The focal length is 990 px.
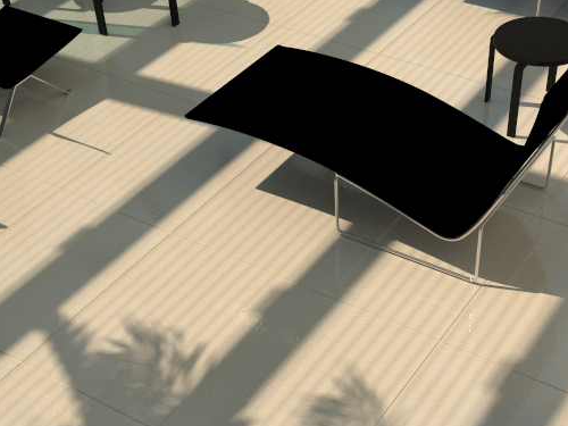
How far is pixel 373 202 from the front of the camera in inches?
219

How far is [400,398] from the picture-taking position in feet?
14.5

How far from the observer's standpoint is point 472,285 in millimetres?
4978

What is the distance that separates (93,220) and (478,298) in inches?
85.5

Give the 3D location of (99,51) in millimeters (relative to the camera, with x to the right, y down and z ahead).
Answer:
(-1286, -1114, 7128)

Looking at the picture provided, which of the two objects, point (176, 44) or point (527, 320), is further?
point (176, 44)

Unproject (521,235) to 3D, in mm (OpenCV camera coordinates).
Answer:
(1275, 123, 5273)

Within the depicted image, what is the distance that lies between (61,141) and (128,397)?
2.25 meters

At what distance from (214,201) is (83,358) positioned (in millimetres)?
1331

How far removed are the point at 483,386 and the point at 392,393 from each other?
1.37 feet

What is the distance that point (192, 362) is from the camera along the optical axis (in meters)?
4.66

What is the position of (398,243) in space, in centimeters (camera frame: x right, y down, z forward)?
(61, 17, 527)

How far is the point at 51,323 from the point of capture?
493cm

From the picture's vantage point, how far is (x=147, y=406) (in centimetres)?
445

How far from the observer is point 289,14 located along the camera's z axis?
7.44 meters

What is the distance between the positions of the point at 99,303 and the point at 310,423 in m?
1.35

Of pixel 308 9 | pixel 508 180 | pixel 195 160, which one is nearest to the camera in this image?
pixel 508 180

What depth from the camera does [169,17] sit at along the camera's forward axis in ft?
24.6

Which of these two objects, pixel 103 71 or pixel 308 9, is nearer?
pixel 103 71

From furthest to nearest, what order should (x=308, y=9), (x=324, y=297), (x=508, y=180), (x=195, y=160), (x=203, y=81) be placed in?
(x=308, y=9), (x=203, y=81), (x=195, y=160), (x=324, y=297), (x=508, y=180)

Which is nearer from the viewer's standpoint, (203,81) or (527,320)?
(527,320)

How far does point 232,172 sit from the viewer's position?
5.88m

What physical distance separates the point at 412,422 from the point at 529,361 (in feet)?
2.20
